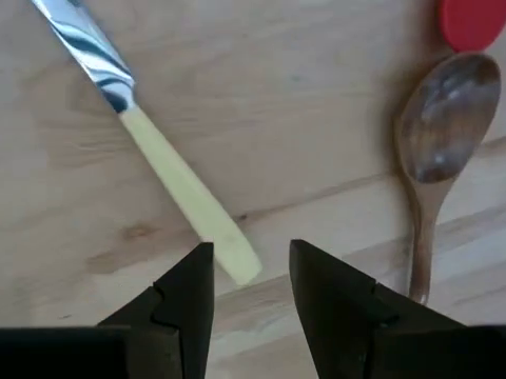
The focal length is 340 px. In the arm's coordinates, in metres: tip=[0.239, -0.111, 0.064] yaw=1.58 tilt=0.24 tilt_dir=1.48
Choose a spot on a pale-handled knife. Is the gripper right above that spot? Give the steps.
Pale-handled knife: pixel (183, 195)
Spot straight below the gripper: (207, 183)
Gap right in the image: about -0.012 m
Gap up in the image: about -0.004 m
Image right, in the arm's axes = (cos(yaw), sin(yaw)) = (cos(1.58), sin(1.58)) = (-0.009, 1.000)
Image up, in the arm's axes = (-sin(yaw), cos(yaw)) = (-1.000, -0.009)
Move = gap right * image right + gap up * image up = -0.012 * (-0.009, 1.000) + (-0.004) * (-1.000, -0.009) = (0.004, -0.012) m
Target = tip + move = (0.239, -0.111) + (0.004, -0.012) = (0.243, -0.123) m
Distance to move = sqrt(0.004^2 + (-0.012)^2) = 0.013 m
Lined up (within 0.02 m)? 0.013 < 0.02, so yes
